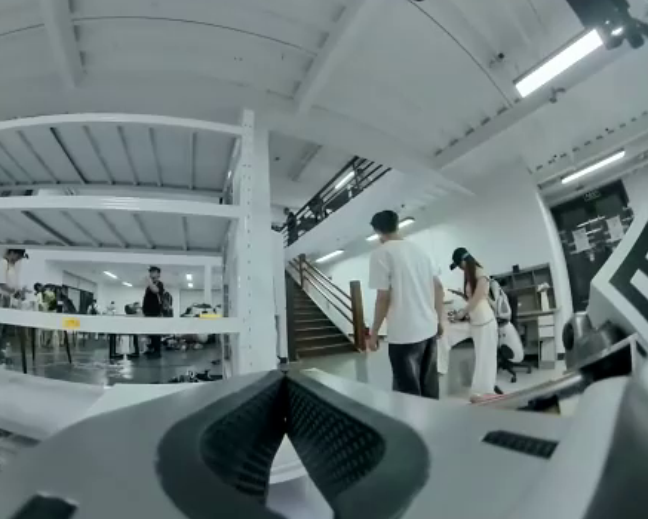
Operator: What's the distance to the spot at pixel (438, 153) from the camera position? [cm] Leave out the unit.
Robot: 277.2
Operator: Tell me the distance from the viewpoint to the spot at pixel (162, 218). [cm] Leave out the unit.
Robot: 74.7
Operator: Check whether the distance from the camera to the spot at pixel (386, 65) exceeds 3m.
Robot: no
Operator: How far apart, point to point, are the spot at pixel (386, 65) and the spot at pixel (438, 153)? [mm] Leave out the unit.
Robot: 1581
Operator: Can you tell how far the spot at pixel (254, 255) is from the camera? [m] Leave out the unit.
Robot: 1.213
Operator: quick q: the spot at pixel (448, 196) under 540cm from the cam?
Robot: yes
